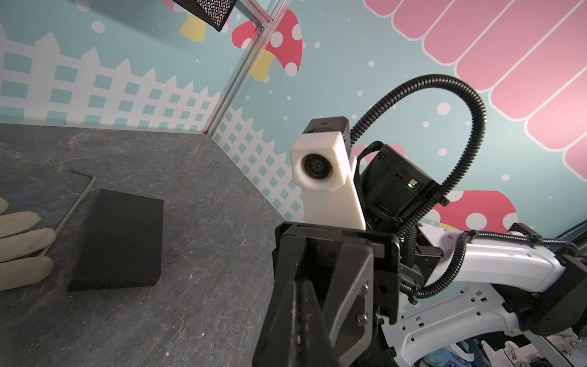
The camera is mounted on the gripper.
Query: Suppose the Allen key at (76, 204) gets bumped leftward in the photo. Does that move it toward the centre?
Result: No.
Query: To keep a napkin apart from the black box at (121, 242), which side of the photo, right or left, should it be placed on?
Result: Right.
